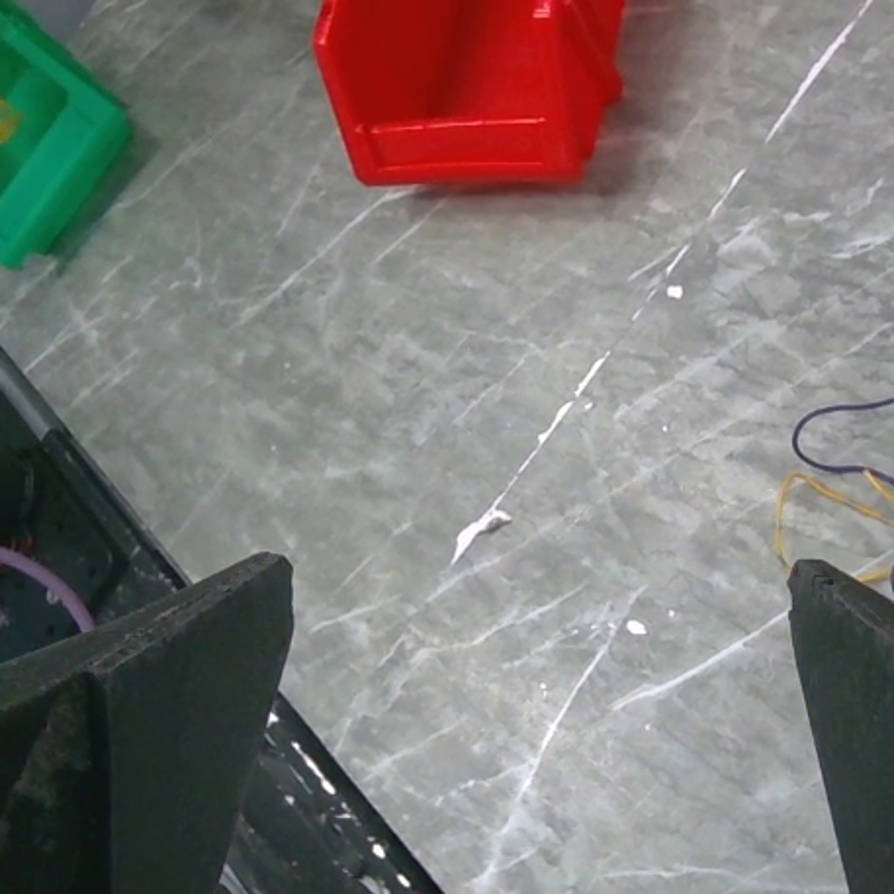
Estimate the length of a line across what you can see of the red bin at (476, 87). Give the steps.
Real size ≈ 13.4 cm
Opposite edges: (327, 91), (621, 91)
Size in pixels = 621 − 327 = 294 px
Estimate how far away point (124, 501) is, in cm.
47.0
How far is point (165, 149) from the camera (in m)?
0.525
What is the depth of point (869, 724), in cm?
10.7
